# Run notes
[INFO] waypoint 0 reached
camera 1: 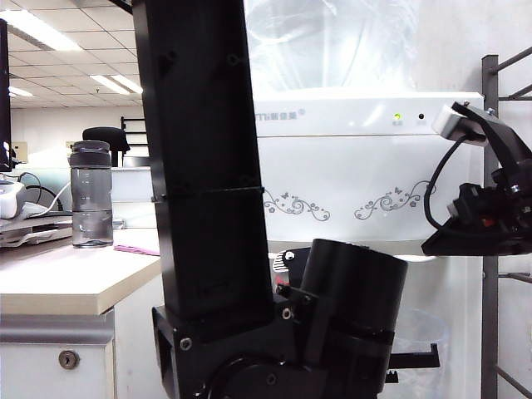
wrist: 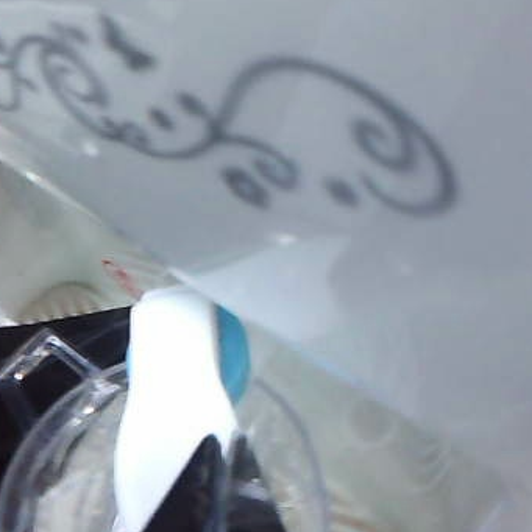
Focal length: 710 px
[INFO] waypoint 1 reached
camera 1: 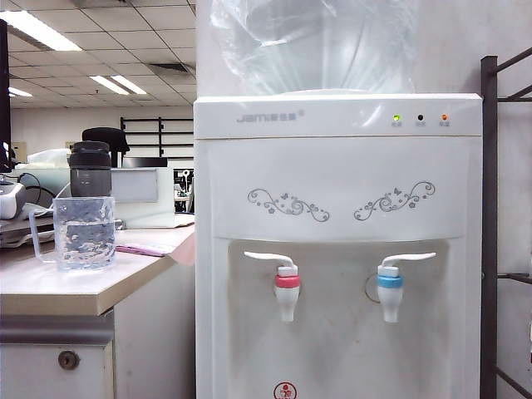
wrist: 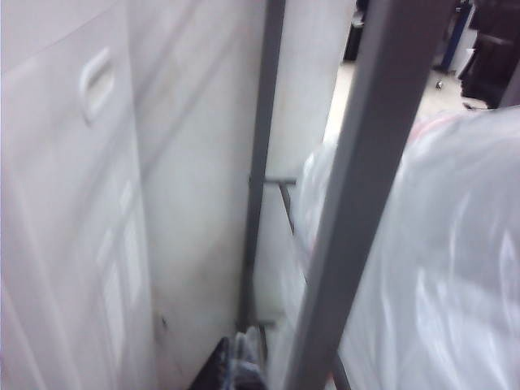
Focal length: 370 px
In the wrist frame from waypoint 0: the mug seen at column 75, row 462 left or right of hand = left
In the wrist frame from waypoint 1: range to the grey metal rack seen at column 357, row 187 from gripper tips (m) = 0.071
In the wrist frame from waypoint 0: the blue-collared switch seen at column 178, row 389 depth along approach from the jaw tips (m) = 0.017
